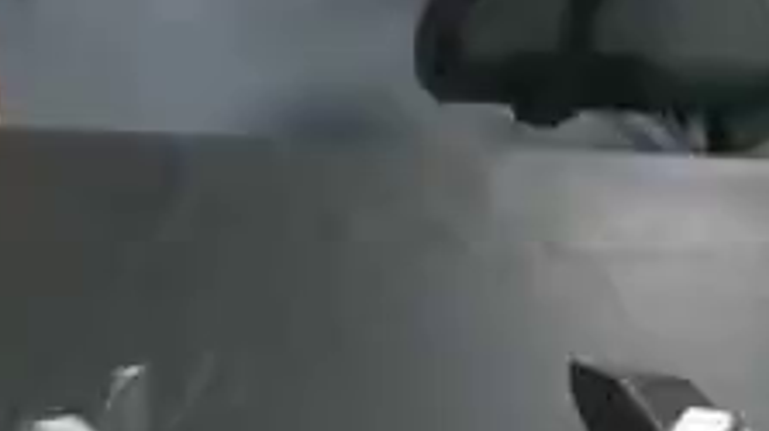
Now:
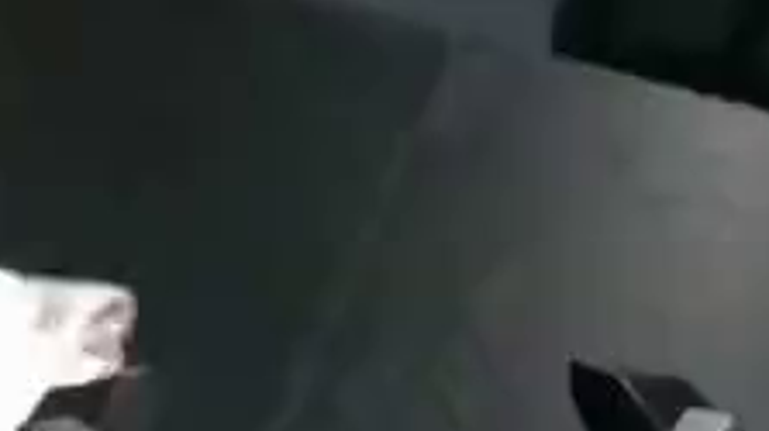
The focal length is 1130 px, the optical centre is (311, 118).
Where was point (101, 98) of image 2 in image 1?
out of view
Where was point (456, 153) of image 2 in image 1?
[178, 255]
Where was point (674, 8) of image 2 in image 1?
[514, 21]
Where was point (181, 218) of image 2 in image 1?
out of view
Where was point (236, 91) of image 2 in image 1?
out of view
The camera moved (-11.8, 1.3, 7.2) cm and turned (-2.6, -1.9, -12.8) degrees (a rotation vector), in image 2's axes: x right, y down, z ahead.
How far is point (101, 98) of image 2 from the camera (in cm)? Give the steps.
In image 1: out of view, so can't triangulate
Depth ≈ 47.9 cm
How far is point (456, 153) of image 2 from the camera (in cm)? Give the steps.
In image 1: (178, 255)
Lens distortion: small
Corrected for the turn = (178, 255) rotated by (2.6, 1.9, 12.8) degrees = (195, 175)
Parallax in x = 195 − 456 = -261 px
Pixels from centre = 195 − 311 = -116 px
Depth = (focal length × move right − pixels from centre × move ahead) / parallax = (1130 × (-11.8) − (-116) × 7.2) / (-261) = (-13334 − (-835.2)) / (-261) = -12498.8 / (-261) = 47.9 cm
